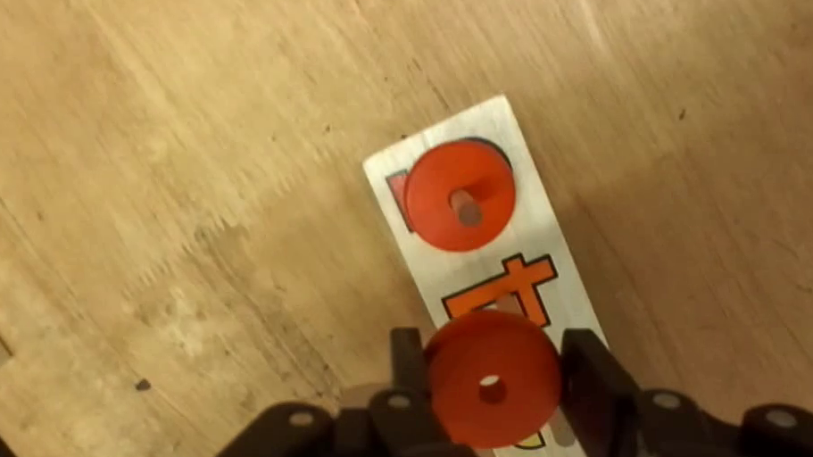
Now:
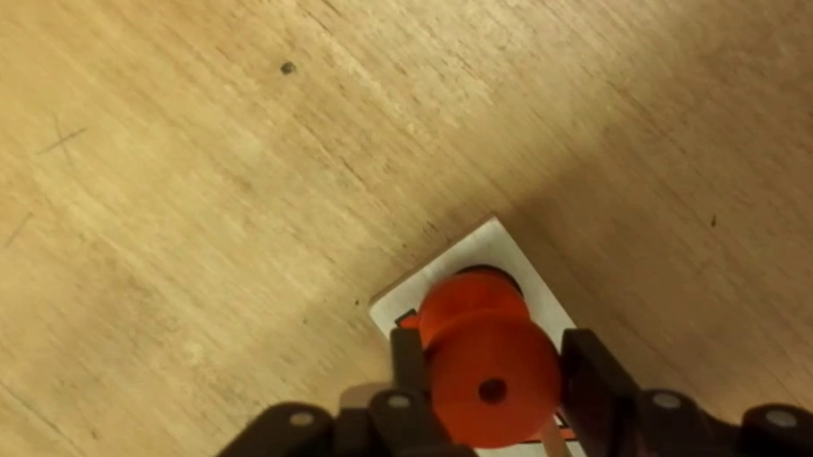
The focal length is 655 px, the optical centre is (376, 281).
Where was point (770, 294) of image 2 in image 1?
[719, 198]
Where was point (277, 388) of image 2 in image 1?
[232, 202]
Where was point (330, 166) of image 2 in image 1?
out of view
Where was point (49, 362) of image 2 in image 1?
[8, 130]
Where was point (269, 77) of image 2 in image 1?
out of view
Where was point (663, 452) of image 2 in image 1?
on the gripper
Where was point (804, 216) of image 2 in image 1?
[766, 126]
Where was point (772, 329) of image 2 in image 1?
[713, 233]
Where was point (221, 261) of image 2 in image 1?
[203, 58]
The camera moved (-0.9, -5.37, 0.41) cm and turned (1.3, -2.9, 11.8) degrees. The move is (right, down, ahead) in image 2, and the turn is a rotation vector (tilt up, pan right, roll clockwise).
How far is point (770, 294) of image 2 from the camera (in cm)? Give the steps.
In image 1: (719, 198)
Lens distortion: small
With the camera's turn undone = (719, 198) rotated by (-1.3, 2.9, -11.8) degrees = (737, 138)
Disparity in y = 138 - 294 = -156 px
Pixels from centre = 138 - 281 = -143 px
Depth = (focal length * move down - pixels from centre * move ahead) / disparity = (655 * (-5.37) - (-143) * 0.41) / (-156) = (-3517.35 - (-58.63)) / (-156) = -3458.72 / (-156) = 22.2 cm
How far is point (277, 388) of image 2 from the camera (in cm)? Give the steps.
In image 1: (232, 202)
Lens distortion: small
With the camera's turn undone = (232, 202) rotated by (-1.3, 2.9, -11.8) degrees = (255, 245)
Disparity in y = 245 - 388 = -143 px
Pixels from centre = 245 - 281 = -36 px
Depth = (focal length * move down - pixels from centre * move ahead) / disparity = (655 * (-5.37) - (-36) * 0.41) / (-143) = (-3517.35 - (-14.76)) / (-143) = -3502.59 / (-143) = 24.5 cm
